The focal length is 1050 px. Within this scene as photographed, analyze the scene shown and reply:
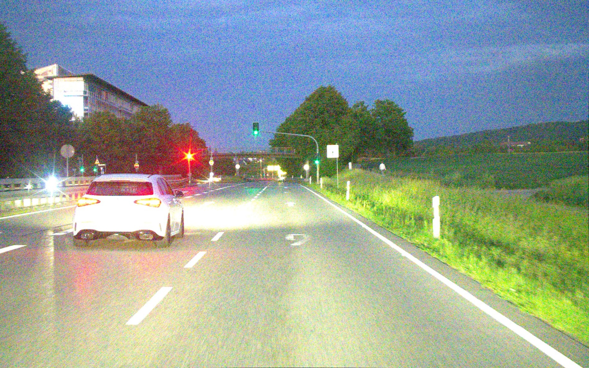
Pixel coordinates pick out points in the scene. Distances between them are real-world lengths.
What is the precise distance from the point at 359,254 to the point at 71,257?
505 centimetres

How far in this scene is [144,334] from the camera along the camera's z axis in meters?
9.75

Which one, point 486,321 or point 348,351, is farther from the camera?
point 486,321

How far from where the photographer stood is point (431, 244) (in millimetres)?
21886

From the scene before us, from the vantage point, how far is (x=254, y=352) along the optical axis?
28.8ft

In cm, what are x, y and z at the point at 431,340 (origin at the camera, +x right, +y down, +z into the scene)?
(125, 143, 945)

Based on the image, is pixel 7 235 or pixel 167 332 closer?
pixel 167 332

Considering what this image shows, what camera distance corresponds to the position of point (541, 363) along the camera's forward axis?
834 centimetres

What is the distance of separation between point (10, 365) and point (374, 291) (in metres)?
6.05

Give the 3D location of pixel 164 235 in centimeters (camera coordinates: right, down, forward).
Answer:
(-227, 96, 1866)

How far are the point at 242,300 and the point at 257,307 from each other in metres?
0.70

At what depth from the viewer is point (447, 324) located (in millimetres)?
10369

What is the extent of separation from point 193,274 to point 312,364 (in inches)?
286

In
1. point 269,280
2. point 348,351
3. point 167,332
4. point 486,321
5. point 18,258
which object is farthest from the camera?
point 18,258

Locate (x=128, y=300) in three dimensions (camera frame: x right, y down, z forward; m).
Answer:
(-1.90, 1.39, 12.14)

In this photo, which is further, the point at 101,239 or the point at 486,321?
the point at 101,239

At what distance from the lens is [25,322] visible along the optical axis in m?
10.5

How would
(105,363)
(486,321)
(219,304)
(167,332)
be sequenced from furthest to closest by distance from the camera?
(219,304) → (486,321) → (167,332) → (105,363)

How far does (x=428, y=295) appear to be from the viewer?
511 inches

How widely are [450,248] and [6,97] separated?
55.4 meters

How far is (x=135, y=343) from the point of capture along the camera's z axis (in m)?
9.28

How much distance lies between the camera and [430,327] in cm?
1018

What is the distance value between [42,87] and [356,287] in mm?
62353
